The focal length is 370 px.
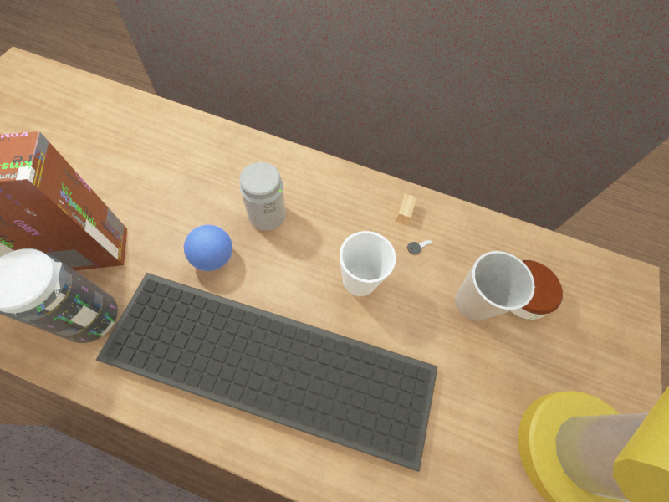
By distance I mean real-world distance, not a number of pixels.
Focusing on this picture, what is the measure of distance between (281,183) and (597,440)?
0.481 metres

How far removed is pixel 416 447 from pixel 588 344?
1.000 ft

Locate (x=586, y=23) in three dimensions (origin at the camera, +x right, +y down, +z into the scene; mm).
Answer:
(417, -375, 613)

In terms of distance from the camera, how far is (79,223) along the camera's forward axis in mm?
445

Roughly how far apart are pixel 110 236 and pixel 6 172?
0.545ft

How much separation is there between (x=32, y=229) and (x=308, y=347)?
36.3 centimetres

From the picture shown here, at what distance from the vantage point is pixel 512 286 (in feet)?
1.679

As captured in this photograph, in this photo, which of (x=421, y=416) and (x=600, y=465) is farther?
(x=421, y=416)

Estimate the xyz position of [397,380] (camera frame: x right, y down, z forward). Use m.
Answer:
(0.083, 0.171, 0.490)

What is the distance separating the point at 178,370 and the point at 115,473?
863mm

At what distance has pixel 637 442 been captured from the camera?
31.1 centimetres

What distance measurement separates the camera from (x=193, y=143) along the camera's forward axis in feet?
2.170

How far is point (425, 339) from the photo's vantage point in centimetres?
53.3

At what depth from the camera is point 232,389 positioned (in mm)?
473

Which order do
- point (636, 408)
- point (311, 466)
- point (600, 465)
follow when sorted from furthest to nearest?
point (636, 408)
point (311, 466)
point (600, 465)

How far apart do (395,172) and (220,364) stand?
2.584 feet

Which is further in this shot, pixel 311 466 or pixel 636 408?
pixel 636 408

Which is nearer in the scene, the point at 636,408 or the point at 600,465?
the point at 600,465

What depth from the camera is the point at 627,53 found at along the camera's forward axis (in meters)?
0.628

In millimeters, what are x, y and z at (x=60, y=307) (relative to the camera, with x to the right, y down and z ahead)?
(-301, 62, 408)

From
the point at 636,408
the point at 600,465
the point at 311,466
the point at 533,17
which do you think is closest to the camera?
the point at 600,465

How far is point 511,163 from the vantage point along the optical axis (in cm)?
91.1

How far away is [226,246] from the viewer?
0.523 m
